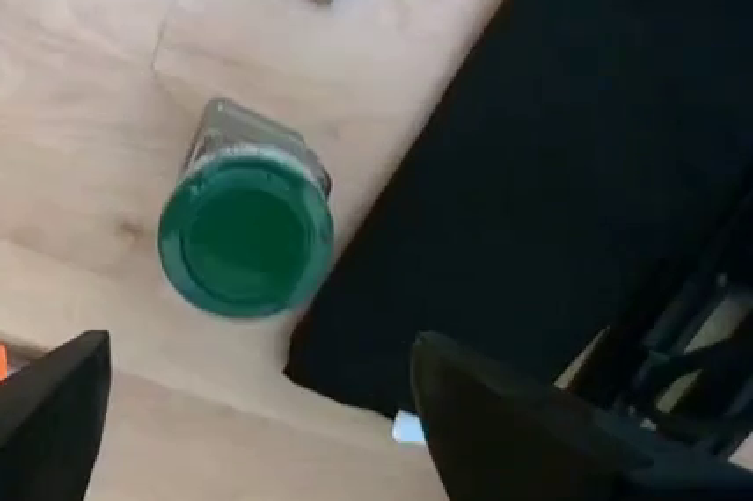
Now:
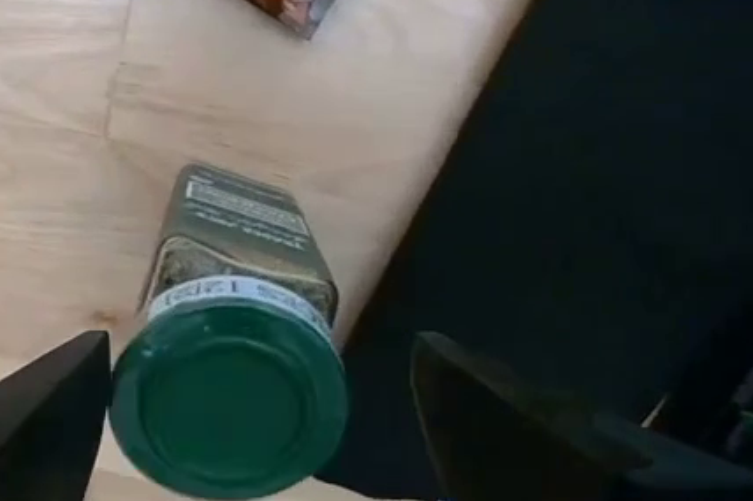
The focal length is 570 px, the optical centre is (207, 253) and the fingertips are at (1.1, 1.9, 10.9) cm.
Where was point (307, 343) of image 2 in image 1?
[308, 198]
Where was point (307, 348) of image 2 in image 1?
[308, 202]
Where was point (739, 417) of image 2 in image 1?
[647, 354]
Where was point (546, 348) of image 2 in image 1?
[500, 283]
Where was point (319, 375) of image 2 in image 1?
[316, 220]
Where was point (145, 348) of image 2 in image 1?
[192, 188]
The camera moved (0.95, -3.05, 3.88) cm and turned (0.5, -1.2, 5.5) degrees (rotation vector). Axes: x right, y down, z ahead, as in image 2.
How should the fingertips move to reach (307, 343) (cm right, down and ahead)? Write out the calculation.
Match in image 1: (308, 198)
Lens distortion: small
With the camera's turn undone = (308, 198) rotated by (-0.5, 1.2, -5.5) degrees = (315, 193)
Disparity in y = 193 − 343 = -150 px
Pixels from centre = 193 − 253 = -60 px
Depth = (focal length × move down − pixels from centre × move ahead) / disparity = (570 × (-3.05) − (-60) × 3.88) / (-150) = (-1738.5 − (-232.8)) / (-150) = -1505.7 / (-150) = 10.0 cm
Right of the camera = (x − centre x) × depth / focal length = (307 − 207) × 10.0 / 570 = 1.8 cm
Down from the camera = (y − centre y) × depth / focal length = (343 − 253) × 10.0 / 570 = 1.6 cm
Offset = (right, down, depth) − fingertips = (1.8, 1.6, 10.0) − (1.1, 1.9, 10.9) = (0.7, -0.3, -0.9) cm
Is that point where the fingertips would close? yes
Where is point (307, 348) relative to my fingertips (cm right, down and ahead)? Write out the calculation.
Match in image 1: (308, 202)
Lens distortion: small
With the camera's turn undone = (308, 202) rotated by (-0.5, 1.2, -5.5) degrees = (315, 197)
Disparity in y = 197 − 348 = -151 px
Pixels from centre = 197 − 253 = -56 px
Depth = (focal length × move down − pixels from centre × move ahead) / disparity = (570 × (-3.05) − (-56) × 3.88) / (-151) = (-1738.5 − (-217.28)) / (-151) = -1521.22 / (-151) = 10.1 cm
Right of the camera = (x − centre x) × depth / focal length = (307 − 207) × 10.1 / 570 = 1.8 cm
Down from the camera = (y − centre y) × depth / focal length = (348 − 253) × 10.1 / 570 = 1.7 cm
Offset = (right, down, depth) − fingertips = (1.8, 1.7, 10.1) − (1.1, 1.9, 10.9) = (0.7, -0.2, -0.8) cm
Is that point where the fingertips would close? yes
